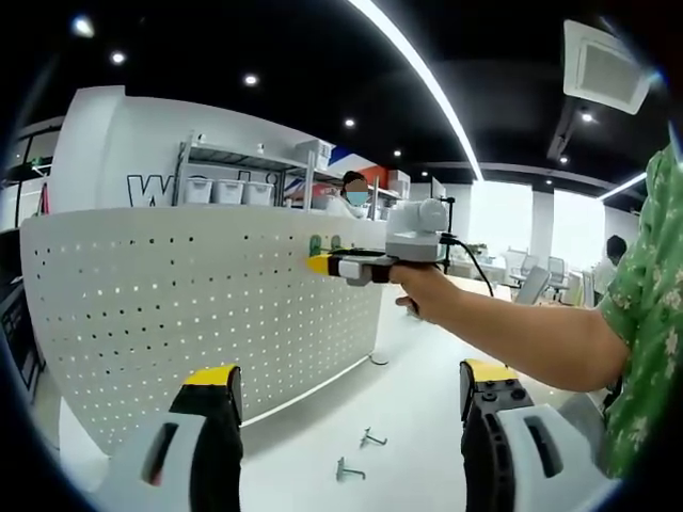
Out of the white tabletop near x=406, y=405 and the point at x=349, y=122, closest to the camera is the white tabletop near x=406, y=405.
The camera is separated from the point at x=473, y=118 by 2.60 meters.
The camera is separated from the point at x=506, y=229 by 4.64 meters.
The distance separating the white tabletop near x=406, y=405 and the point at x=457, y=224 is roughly 5.96 meters.
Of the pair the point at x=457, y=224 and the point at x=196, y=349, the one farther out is the point at x=457, y=224.
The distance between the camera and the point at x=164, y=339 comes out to 0.20 meters.
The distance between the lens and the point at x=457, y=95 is 2.13 meters.
